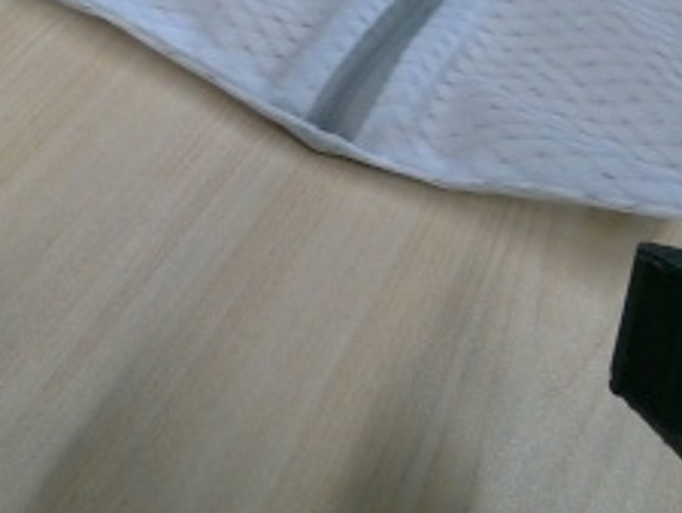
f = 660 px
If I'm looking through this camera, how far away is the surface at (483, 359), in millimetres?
Approx. 139 mm
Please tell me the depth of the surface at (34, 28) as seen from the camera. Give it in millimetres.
Approx. 157 mm
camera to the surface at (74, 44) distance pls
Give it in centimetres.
Approx. 15.7 cm
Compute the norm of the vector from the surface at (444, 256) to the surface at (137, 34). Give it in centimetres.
Approx. 9.4 cm
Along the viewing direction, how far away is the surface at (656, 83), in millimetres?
Approx. 186 mm
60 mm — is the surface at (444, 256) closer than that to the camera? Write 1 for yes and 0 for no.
0
